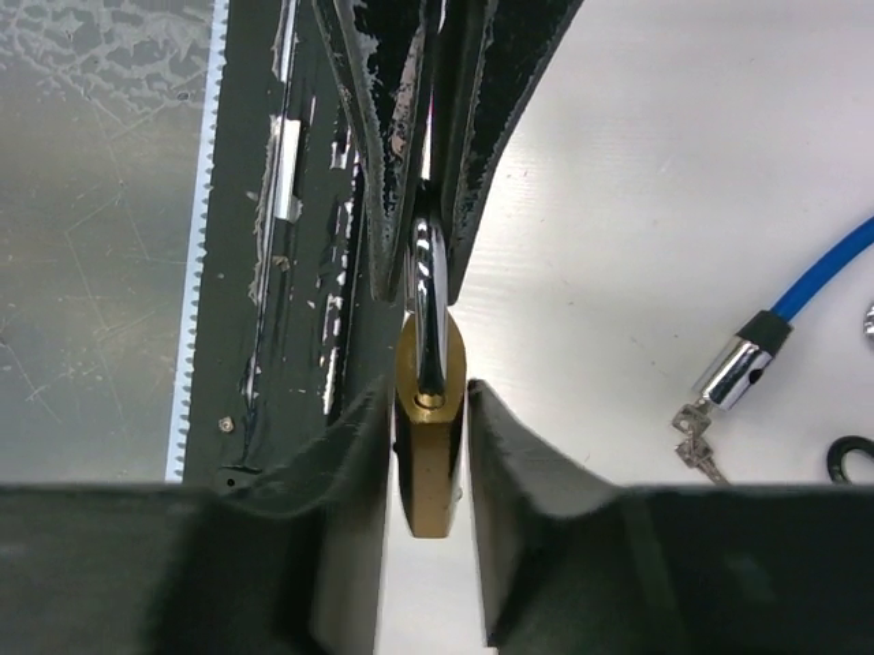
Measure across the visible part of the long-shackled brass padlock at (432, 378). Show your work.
Physical size ≈ 1.5 cm
Opposite edges: (394, 376), (464, 380)
Size in pixels = √((464 - 394)² + (380 - 376)²) = 70 px
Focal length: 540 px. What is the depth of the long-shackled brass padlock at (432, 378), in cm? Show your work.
Distance from the camera = focal length × physical size / size in pixels = 540 × 1.5 / 70 = 11.6 cm
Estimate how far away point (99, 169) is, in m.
0.413
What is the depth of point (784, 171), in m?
0.306
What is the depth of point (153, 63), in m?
0.399
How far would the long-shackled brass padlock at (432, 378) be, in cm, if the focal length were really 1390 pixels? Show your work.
Distance from the camera = focal length × physical size / size in pixels = 1390 × 1.5 / 70 = 29.8 cm
